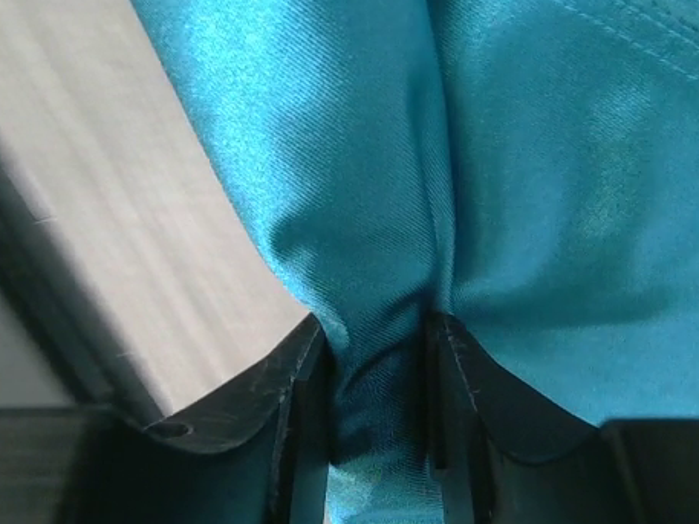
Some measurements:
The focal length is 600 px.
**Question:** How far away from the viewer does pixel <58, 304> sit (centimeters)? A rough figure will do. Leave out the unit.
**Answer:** 20

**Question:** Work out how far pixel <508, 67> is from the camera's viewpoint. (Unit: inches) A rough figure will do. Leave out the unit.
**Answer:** 5

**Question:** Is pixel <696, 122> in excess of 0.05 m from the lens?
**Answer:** yes

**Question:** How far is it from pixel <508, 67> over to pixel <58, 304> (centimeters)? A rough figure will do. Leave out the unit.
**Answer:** 16

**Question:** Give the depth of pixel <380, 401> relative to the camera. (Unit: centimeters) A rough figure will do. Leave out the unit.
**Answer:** 13

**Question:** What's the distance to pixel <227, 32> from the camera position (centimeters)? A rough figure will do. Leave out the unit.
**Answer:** 11

